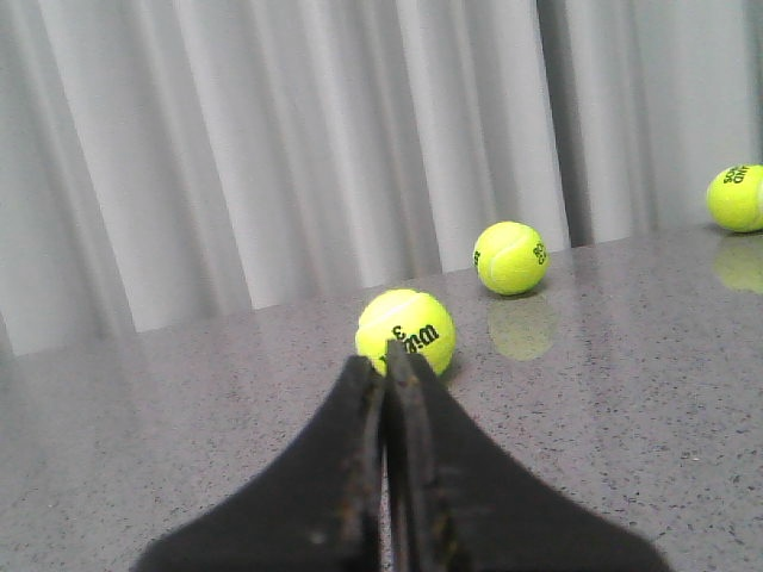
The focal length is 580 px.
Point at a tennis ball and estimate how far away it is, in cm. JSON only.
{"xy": [409, 316], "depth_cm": 38.1}
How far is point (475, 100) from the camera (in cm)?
65.8
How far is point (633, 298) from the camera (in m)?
0.478
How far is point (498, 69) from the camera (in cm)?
64.1
